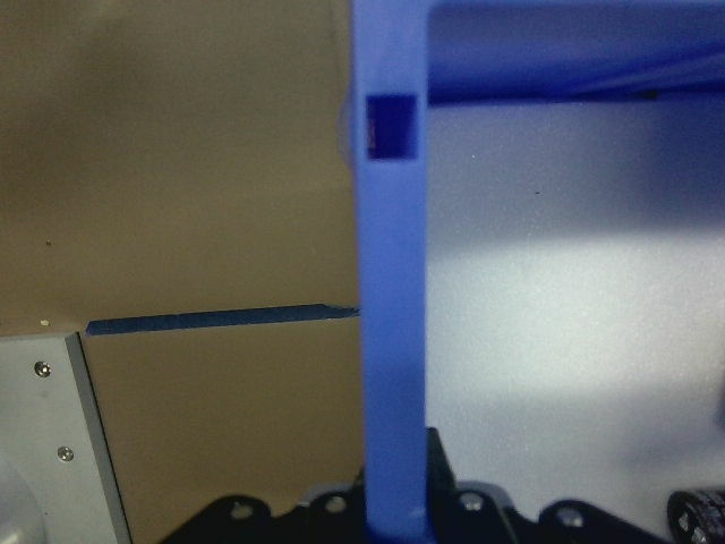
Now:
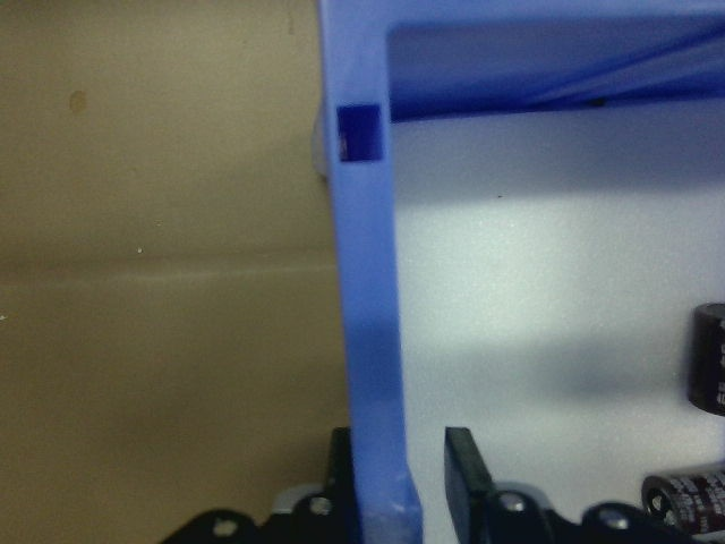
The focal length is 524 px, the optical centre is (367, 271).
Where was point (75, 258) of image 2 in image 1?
out of view
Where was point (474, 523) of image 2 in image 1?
on the gripper
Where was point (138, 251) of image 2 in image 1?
out of view
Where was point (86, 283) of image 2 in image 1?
out of view
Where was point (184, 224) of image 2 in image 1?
out of view
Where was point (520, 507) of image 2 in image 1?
on the gripper
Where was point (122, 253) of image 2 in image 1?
out of view
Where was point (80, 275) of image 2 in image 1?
out of view
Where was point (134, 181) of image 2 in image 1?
out of view
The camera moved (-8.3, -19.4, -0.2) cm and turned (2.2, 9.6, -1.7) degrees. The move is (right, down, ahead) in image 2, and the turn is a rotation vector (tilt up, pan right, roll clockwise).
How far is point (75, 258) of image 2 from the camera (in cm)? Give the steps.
Match in image 1: out of view, so can't triangulate
Depth ≈ 24.7 cm
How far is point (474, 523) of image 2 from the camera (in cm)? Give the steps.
Match in image 1: it moves with the camera, so can't triangulate
Depth ≈ 11.9 cm
